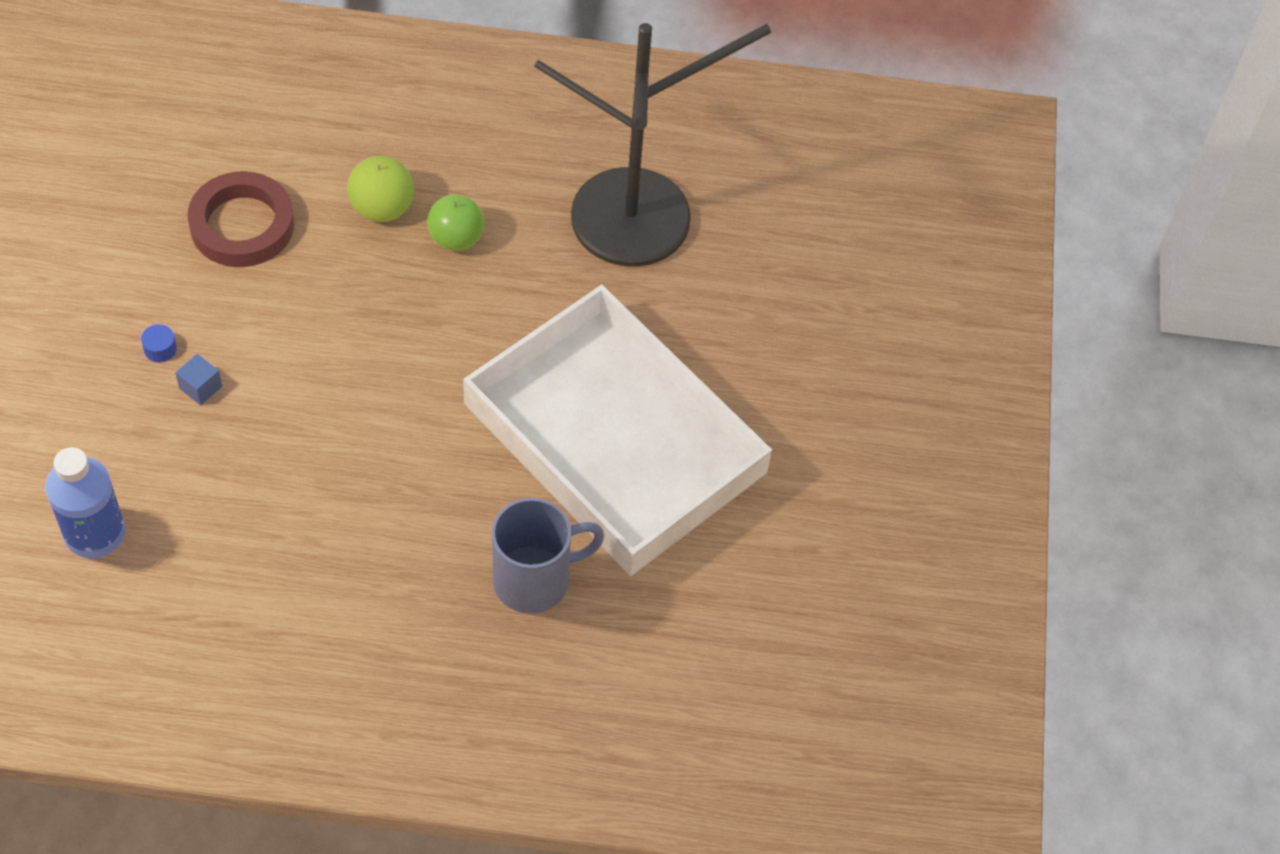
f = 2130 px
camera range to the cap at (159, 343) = 2.22 metres
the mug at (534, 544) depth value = 2.13 metres
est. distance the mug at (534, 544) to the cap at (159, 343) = 0.45 metres
